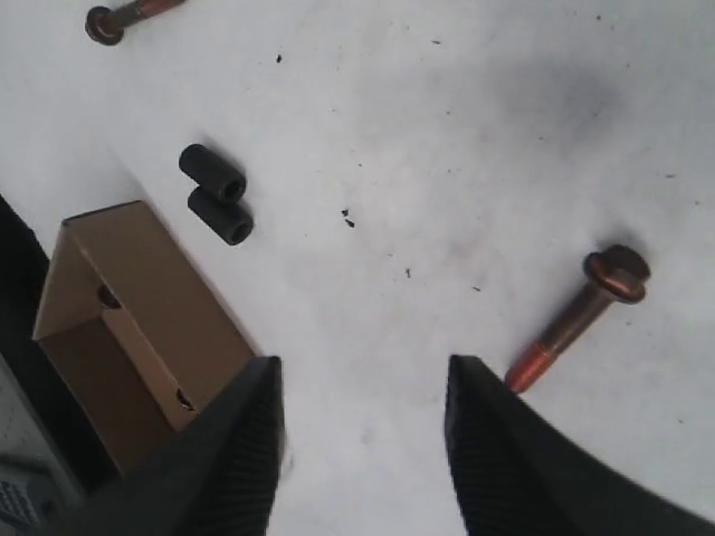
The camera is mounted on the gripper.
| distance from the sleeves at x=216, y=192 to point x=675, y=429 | 21.8cm |
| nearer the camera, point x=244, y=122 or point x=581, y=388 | Point x=581, y=388 |
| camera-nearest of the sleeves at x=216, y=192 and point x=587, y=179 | Point x=587, y=179 |
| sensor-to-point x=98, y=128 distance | 35.6cm |
